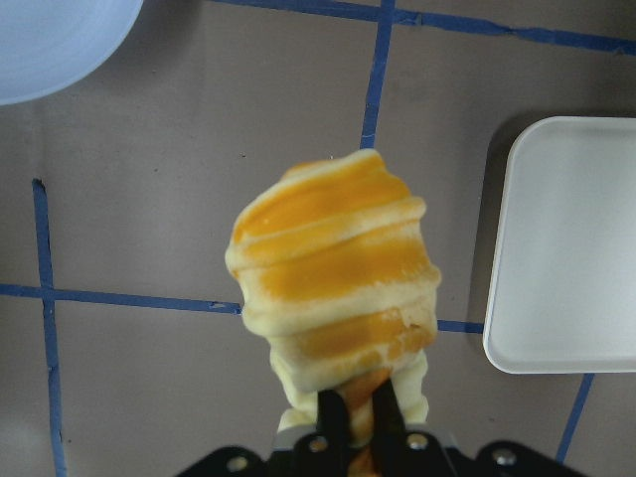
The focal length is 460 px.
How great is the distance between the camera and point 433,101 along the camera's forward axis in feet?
1.109

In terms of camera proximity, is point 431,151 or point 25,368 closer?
point 431,151

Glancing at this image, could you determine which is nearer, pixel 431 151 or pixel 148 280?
pixel 431 151

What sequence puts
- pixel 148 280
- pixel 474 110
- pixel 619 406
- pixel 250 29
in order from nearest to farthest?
pixel 250 29 < pixel 474 110 < pixel 148 280 < pixel 619 406

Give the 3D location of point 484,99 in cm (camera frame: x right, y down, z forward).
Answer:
(12.2, -10.3, 33.9)

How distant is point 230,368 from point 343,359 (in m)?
0.284

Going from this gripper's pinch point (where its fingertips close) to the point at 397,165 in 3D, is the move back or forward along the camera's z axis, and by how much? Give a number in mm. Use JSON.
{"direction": "forward", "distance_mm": 191}

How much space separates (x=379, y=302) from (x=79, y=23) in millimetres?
299

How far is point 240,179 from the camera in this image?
35.0 cm

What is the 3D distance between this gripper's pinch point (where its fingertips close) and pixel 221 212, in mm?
230

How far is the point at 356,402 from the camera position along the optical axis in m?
0.140

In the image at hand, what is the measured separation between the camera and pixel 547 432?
44.1 cm

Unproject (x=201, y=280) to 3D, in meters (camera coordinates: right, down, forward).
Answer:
(-0.096, 0.033, 0.374)

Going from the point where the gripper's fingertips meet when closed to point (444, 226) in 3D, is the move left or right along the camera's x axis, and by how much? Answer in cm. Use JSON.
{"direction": "right", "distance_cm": 8.8}

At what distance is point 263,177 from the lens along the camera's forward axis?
0.350m

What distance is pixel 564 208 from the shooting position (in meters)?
0.364

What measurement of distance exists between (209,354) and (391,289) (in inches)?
11.45

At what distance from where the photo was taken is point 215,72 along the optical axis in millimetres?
325

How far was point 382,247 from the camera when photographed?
0.478ft

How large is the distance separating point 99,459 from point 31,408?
77mm

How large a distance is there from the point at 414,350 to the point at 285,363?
0.136 ft

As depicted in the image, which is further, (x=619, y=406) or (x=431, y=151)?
(x=619, y=406)

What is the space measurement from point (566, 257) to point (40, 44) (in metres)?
0.426

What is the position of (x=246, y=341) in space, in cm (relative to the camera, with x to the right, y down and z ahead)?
(-6.2, 8.6, 39.4)

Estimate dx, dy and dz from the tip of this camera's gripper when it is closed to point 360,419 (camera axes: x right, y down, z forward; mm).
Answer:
(0, -4, -22)

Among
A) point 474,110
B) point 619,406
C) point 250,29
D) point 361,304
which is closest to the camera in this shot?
point 361,304

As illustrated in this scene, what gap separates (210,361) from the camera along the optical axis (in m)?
0.398
